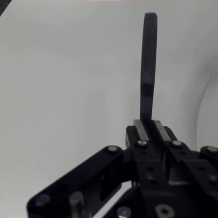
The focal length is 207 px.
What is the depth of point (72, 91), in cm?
26.2
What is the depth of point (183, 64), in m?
0.219
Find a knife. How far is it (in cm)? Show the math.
Location: (149, 57)
Endpoints: (145, 121), (150, 12)
Size in pixels = √((150 − 145)² + (121 − 12)²) = 109 px
Real size ≈ 8.4 cm
Distance = focal length × real size ÷ size in pixels = 207 × 8.4 ÷ 109 = 16.0 cm
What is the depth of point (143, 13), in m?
0.231
